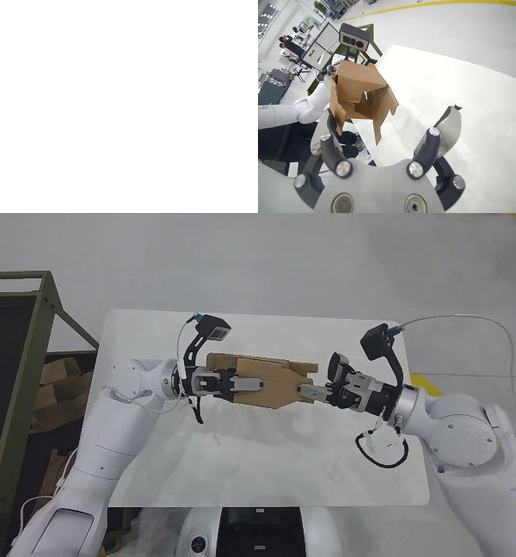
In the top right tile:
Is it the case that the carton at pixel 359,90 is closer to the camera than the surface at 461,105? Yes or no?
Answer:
yes
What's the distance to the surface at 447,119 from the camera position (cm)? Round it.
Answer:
Looks like 8 centimeters.
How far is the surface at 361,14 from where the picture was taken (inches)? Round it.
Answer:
117 inches or so.
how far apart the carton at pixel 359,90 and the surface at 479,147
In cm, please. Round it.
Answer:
Close to 39 centimeters.
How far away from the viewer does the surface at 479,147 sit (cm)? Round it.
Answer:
It's roughly 27 centimeters from the lens.
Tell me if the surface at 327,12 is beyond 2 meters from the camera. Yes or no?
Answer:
yes
